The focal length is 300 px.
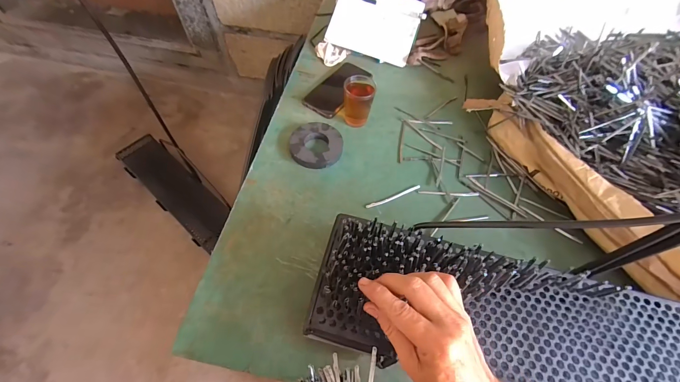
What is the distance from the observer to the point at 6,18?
144.0cm

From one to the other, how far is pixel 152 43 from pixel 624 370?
1.757 m

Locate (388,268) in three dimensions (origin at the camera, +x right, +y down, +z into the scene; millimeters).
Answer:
(51, 82, 318)

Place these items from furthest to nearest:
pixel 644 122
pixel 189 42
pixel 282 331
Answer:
pixel 189 42 → pixel 644 122 → pixel 282 331

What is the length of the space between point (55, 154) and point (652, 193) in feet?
6.104

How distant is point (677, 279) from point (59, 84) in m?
2.185

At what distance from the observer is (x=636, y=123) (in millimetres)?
447

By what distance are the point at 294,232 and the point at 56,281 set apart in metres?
1.052

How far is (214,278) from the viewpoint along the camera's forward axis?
422mm

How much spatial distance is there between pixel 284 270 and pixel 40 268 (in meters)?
1.114

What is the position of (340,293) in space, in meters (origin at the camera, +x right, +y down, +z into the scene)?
(0.001, 0.114, 0.332)

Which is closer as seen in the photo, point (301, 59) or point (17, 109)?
point (301, 59)

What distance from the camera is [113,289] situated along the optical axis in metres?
0.993

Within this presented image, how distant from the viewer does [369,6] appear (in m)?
0.717

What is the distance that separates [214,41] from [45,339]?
1.213m

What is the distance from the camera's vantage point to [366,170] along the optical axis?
1.774 ft

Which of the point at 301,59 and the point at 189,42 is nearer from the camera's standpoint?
the point at 301,59

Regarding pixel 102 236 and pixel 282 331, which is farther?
pixel 102 236

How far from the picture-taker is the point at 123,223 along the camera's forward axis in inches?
42.90

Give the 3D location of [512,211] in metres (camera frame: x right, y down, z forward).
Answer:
(0.292, 0.035, 0.507)

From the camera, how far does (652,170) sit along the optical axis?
45.7 centimetres

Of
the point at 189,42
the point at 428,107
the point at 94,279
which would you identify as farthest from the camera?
the point at 189,42

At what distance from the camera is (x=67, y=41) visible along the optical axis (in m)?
1.493
